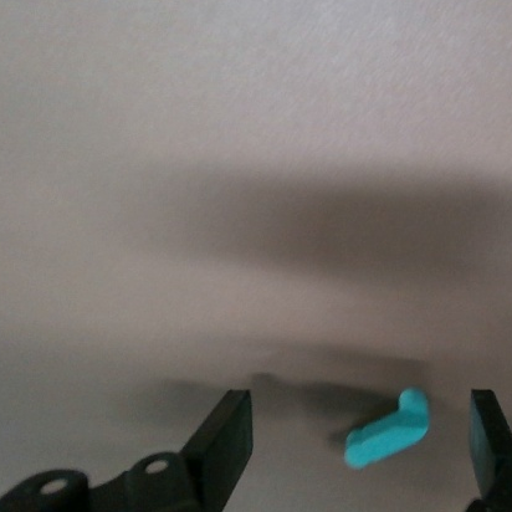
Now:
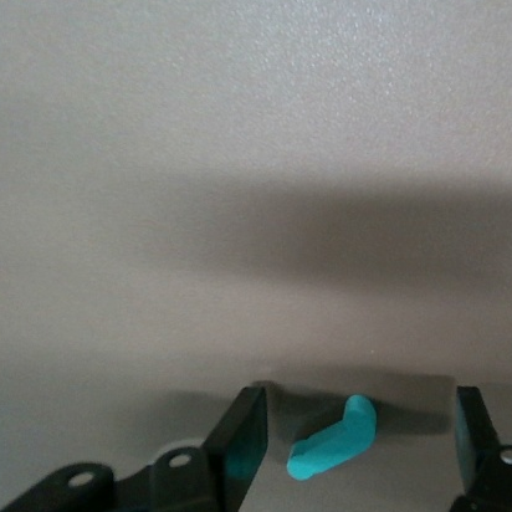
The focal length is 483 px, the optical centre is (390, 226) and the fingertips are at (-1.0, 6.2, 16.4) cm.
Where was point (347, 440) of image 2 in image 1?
[401, 431]
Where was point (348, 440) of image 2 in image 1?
[402, 431]
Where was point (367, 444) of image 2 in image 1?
[420, 435]
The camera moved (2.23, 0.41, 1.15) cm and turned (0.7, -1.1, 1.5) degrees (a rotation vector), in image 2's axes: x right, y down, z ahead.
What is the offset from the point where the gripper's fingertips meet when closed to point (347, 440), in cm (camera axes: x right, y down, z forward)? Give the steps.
In image 1: (401, 431)
Lens distortion: small
Corrected for the turn = (401, 431) rotated by (-0.7, 1.1, -1.5) degrees = (416, 438)
Parallax in x = 416 - 347 = 69 px
Pixels from centre = 416 - 390 = 26 px
Depth = (focal length × move right - pixels from centre × move ahead) / parallax = (483 × 2.23 - 26 × 1.15) / 69 = (1077.09 - 29.9) / 69 = 1047.19 / 69 = 15.2 cm
Right of the camera = (x - centre x) × depth / focal length = (347 - 390) × 15.2 / 483 = -1.4 cm
Down from the camera = (y - centre y) × depth / focal length = (440 - 226) × 15.2 / 483 = 6.7 cm
From the fingertips = (right, down, depth) - fingertips = (-1.4, 6.7, 15.2) - (-1.0, 6.2, 16.4) = (-0.4, 0.5, -1.2) cm
Would the fingertips close on that exact spot? yes
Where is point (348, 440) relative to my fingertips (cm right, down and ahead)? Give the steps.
In image 1: (402, 431)
Lens distortion: small
Corrected for the turn = (402, 431) rotated by (-0.7, 1.1, -1.5) degrees = (417, 438)
Parallax in x = 417 - 348 = 69 px
Pixels from centre = 417 - 390 = 27 px
Depth = (focal length × move right - pixels from centre × move ahead) / parallax = (483 × 2.23 - 27 × 1.15) / 69 = (1077.09 - 31.05) / 69 = 1046.04 / 69 = 15.2 cm
Right of the camera = (x - centre x) × depth / focal length = (348 - 390) × 15.2 / 483 = -1.3 cm
Down from the camera = (y - centre y) × depth / focal length = (440 - 226) × 15.2 / 483 = 6.7 cm
From the fingertips = (right, down, depth) - fingertips = (-1.3, 6.7, 15.2) - (-1.0, 6.2, 16.4) = (-0.3, 0.5, -1.2) cm
Would the fingertips close on that exact spot? yes
